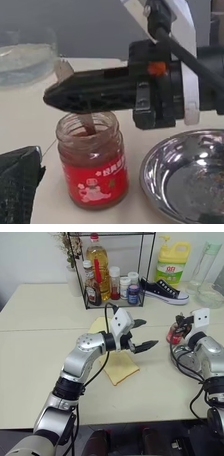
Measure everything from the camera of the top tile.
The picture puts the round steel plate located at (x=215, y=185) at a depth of 0.304 m.
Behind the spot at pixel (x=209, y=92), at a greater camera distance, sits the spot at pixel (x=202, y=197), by 0.075 m.
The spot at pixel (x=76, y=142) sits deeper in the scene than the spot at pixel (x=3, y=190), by 0.193 m.
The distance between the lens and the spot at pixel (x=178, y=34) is 0.208 m.
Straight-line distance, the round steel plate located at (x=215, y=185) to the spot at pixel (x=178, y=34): 0.160 m.
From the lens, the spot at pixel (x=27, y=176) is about 0.090 m away.
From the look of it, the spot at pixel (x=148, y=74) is 0.225 m from the camera.
